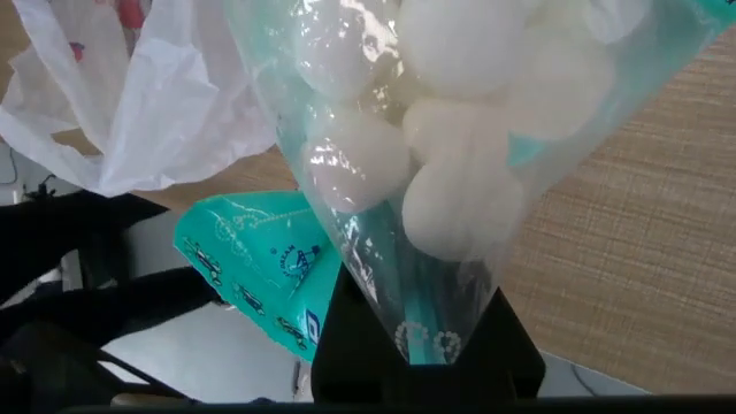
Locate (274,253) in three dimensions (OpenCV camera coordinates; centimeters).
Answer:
(-2.7, 1.3, 10.7)

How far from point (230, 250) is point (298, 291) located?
0.02 m

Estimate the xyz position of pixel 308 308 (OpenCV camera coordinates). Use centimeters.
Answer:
(-1.7, 2.9, 10.9)

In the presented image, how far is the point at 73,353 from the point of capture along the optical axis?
0.46 m

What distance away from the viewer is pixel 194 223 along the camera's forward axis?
10.5 centimetres

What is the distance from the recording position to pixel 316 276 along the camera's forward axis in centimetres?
10.9

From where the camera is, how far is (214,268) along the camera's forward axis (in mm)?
111

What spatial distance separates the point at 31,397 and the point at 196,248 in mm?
548

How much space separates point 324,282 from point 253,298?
0.02 m

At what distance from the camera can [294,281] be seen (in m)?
0.11

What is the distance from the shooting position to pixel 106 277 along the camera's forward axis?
1.52m

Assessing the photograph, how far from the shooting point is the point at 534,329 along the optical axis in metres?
0.27

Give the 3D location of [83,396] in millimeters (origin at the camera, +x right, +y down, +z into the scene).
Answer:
(-327, 216, 430)

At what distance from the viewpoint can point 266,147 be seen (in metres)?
0.33

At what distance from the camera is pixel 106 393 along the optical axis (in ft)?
1.40
